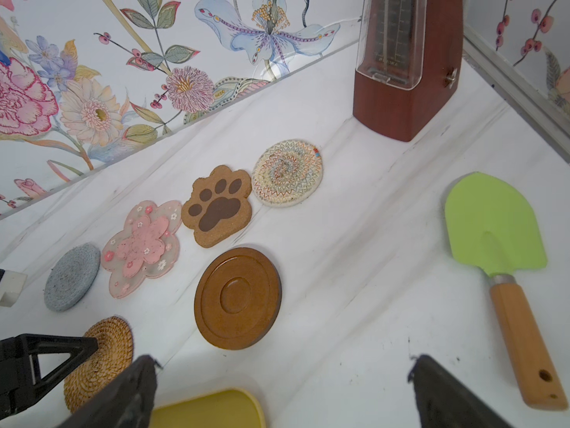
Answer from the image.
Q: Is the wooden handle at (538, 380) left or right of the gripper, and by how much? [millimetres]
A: It's 171 millimetres to the right.
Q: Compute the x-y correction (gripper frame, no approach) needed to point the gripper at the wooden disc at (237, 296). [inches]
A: The in-plane displacement from the gripper axis to the wooden disc at (237, 296) amounts to 1.9 inches to the left and 4.9 inches down.
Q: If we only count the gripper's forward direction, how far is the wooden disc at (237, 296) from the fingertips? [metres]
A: 0.175 metres ahead.
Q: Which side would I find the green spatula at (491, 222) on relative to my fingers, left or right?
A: I'm going with right.
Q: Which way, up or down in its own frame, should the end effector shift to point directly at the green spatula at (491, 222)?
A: To aim directly at the green spatula at (491, 222), the end effector must shift, in its own frame, down.
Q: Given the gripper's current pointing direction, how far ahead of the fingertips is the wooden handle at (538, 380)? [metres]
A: 0.045 metres or so.
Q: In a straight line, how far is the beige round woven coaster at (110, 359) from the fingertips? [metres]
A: The fingertips are 0.339 metres from the beige round woven coaster at (110, 359).
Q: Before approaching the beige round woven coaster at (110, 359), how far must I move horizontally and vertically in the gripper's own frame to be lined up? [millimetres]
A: The sideways and vertical offset from the gripper's axis to the beige round woven coaster at (110, 359) is 213 millimetres to the left and 208 millimetres down.
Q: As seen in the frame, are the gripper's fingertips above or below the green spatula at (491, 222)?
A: In the frame, the gripper's fingertips are below the green spatula at (491, 222).
